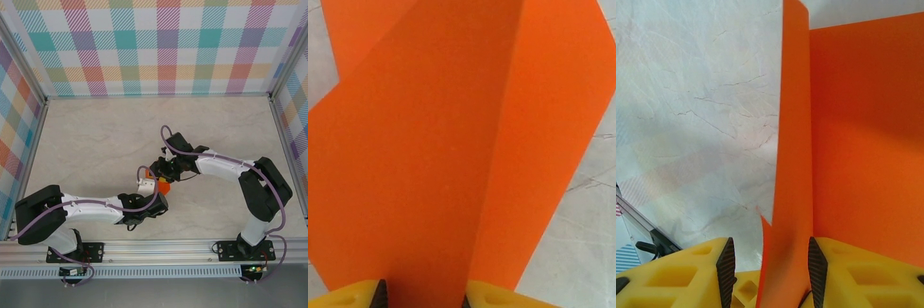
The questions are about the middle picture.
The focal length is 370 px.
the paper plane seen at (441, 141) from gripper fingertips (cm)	4.1
